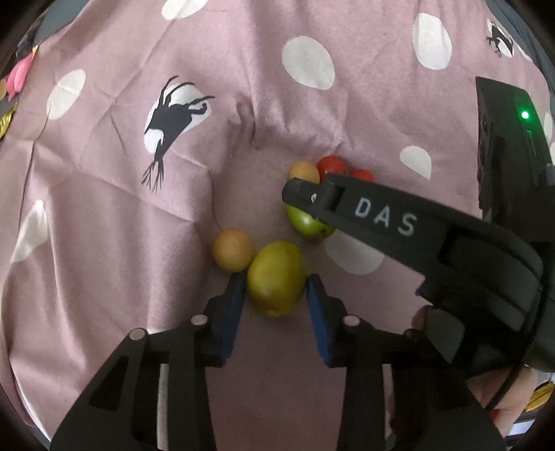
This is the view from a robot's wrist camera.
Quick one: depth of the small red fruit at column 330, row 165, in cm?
17.2cm
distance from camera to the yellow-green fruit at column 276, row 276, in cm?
10.7cm
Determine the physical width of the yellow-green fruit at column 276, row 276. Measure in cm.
3.2cm
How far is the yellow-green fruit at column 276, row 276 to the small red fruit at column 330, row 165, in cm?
11.1cm
